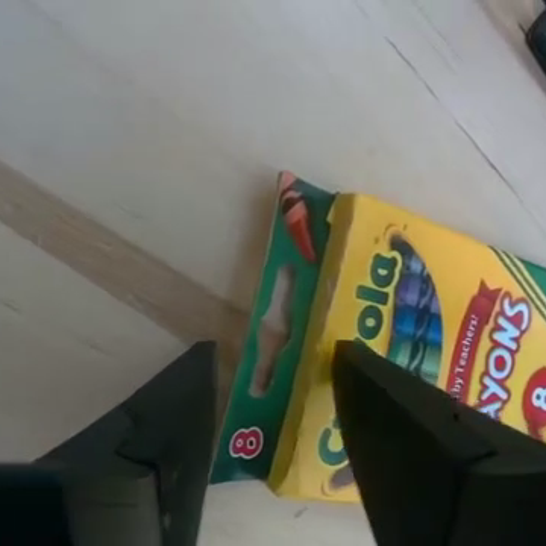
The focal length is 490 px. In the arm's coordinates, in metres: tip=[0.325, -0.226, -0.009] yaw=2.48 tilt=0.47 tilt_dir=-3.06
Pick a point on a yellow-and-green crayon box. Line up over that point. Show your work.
Yellow-and-green crayon box: at (437, 357)
Spot straight below the gripper: (274, 360)
Gap right in the picture: about 0.042 m
Gap up in the picture: about -0.002 m
Picture right, in the arm's axes = (cos(yaw), sin(yaw)) = (cos(2.48), sin(2.48)) = (-0.789, 0.614)
Picture up, in the arm's axes = (-sin(yaw), cos(yaw)) = (-0.614, -0.789)
Move = gap right * picture right + gap up * picture up = 0.042 * (-0.789, 0.614) + (-0.002) * (-0.614, -0.789) = (-0.032, 0.027) m
Target = tip + move = (0.325, -0.226) + (-0.032, 0.027) = (0.293, -0.199) m
Length of the move = sqrt((-0.032)^2 + 0.027^2) = 0.042 m
Already lined up (within 0.02 m)? 0.042 >= 0.02, so no
